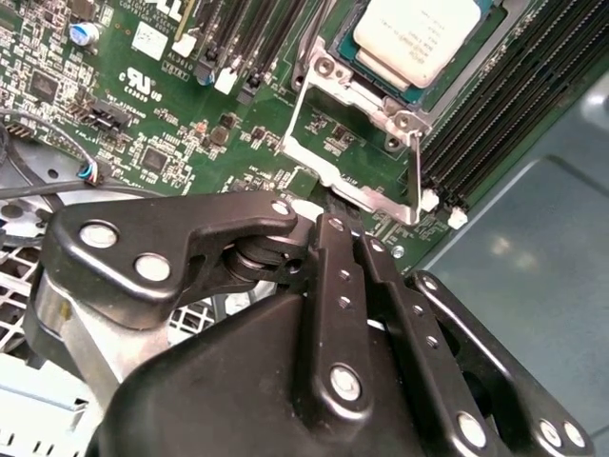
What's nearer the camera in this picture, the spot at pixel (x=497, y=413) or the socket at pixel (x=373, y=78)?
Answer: spot at pixel (x=497, y=413)
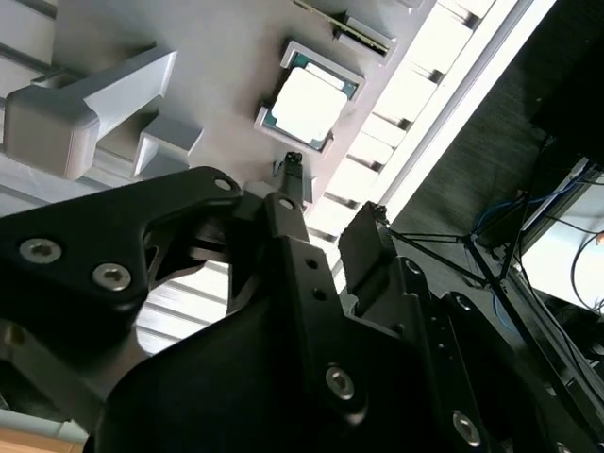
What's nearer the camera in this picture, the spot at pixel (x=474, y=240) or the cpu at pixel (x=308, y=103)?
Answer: cpu at pixel (x=308, y=103)
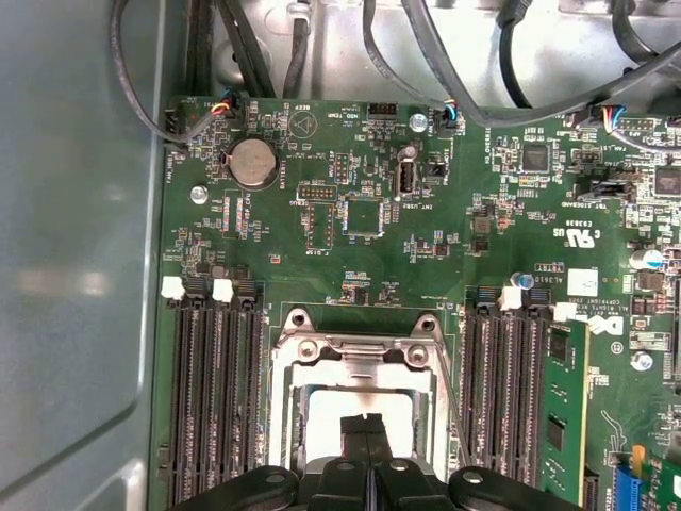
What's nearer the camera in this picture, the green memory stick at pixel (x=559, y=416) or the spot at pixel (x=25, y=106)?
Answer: spot at pixel (x=25, y=106)
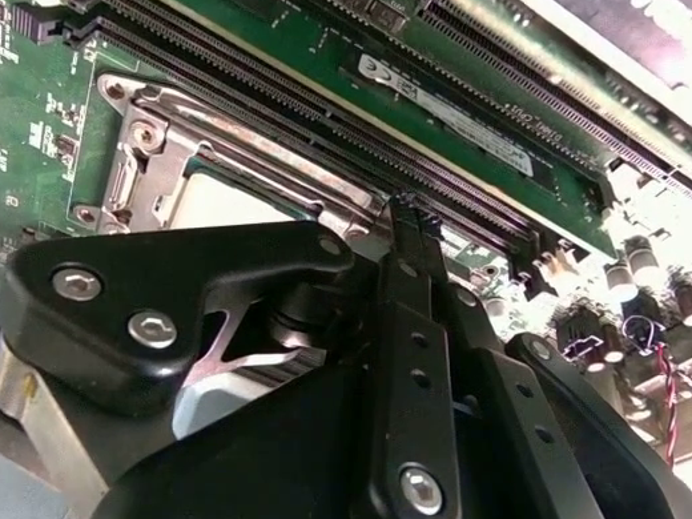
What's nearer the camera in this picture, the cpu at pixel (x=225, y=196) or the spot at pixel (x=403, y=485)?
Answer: spot at pixel (x=403, y=485)
